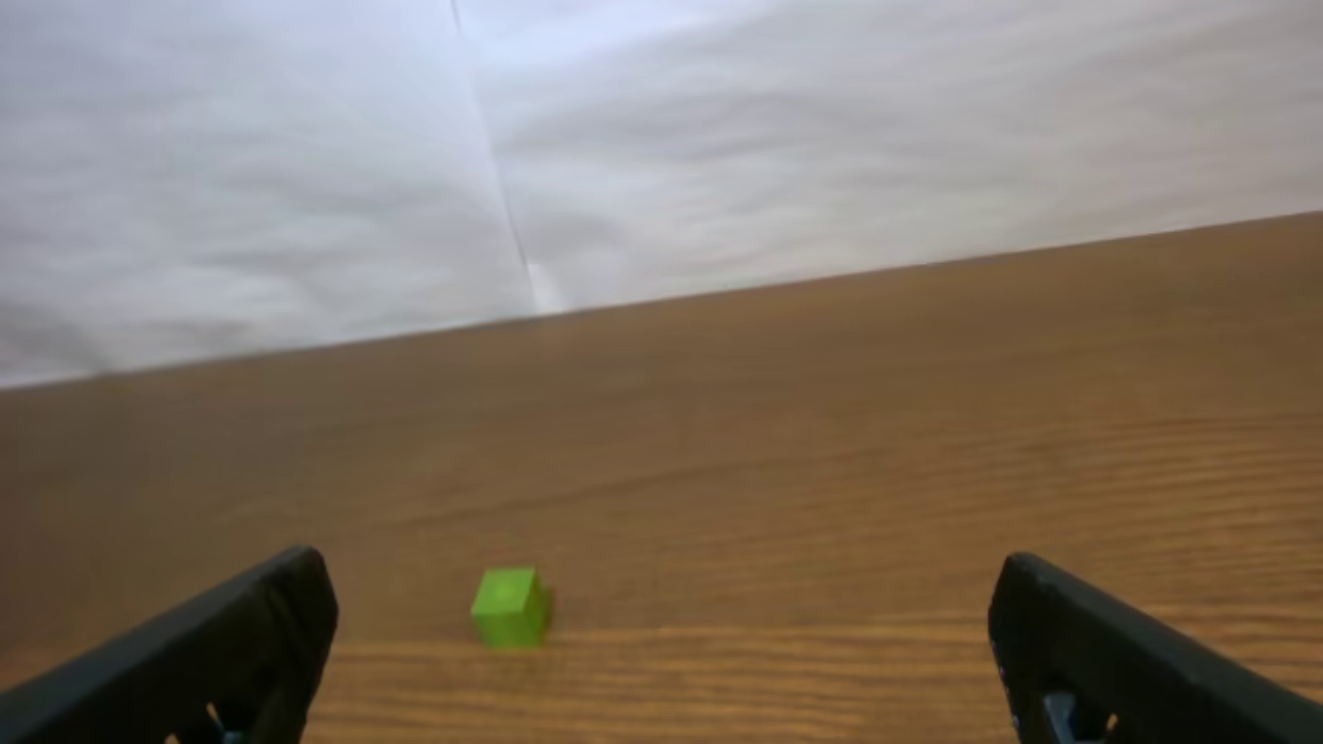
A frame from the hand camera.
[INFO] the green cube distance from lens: 315mm
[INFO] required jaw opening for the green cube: 36mm
